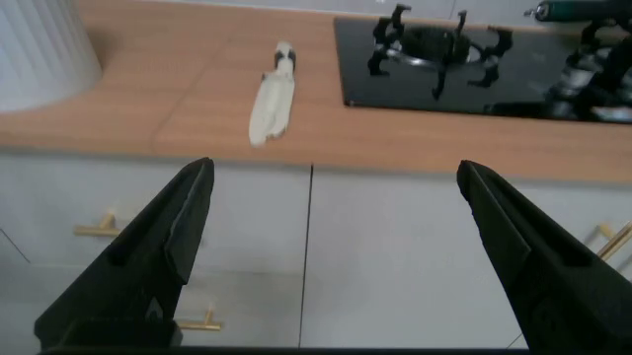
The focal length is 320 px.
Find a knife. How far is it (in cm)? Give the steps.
Pixel: (274, 94)
Edges: (259, 90), (292, 100)
Size in the image = √((292 - 259)² + (100 - 90)²) = 34 px
Real size ≈ 3.8 cm
Distance = focal length · real size / size in the image = 320 · 3.8 / 34 = 35.8 cm
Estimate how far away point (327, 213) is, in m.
0.347
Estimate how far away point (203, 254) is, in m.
0.404
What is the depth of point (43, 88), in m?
0.330
